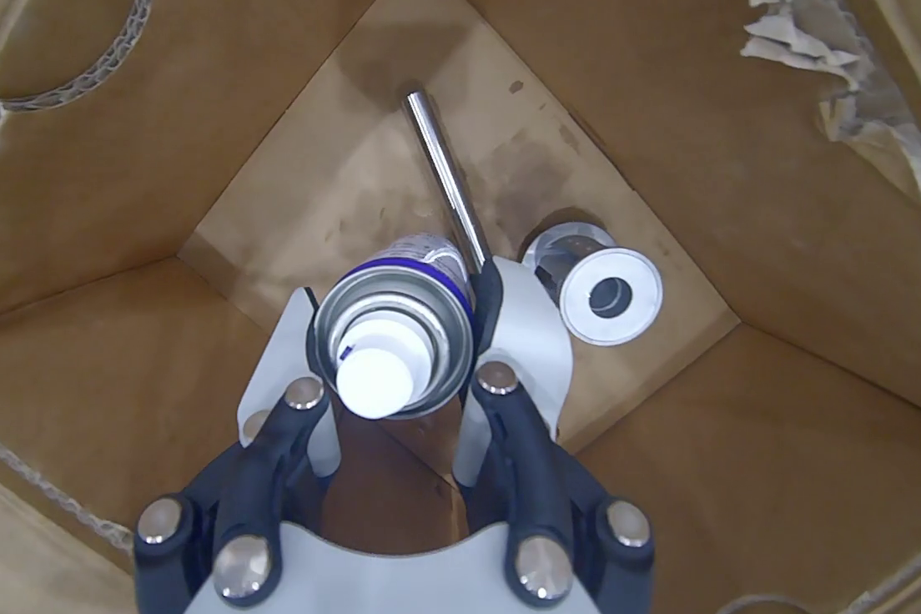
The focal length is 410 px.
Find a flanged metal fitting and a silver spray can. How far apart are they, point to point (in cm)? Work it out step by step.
Flanged metal fitting: pixel (604, 293), depth ≈ 18.8 cm
Silver spray can: pixel (372, 374), depth ≈ 9.1 cm
Offset across the image ≈ 10.1 cm
Depth offset = 18.8 - 9.1 = 9.7 cm
Distance = √(offset across the image² + depth offset²) = √(10.1² + 9.7²) = 14.0 cm
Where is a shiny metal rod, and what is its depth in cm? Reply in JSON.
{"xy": [444, 173], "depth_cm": 21.7}
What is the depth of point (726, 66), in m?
0.103
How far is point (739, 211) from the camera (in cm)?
15.4
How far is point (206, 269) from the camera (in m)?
0.251
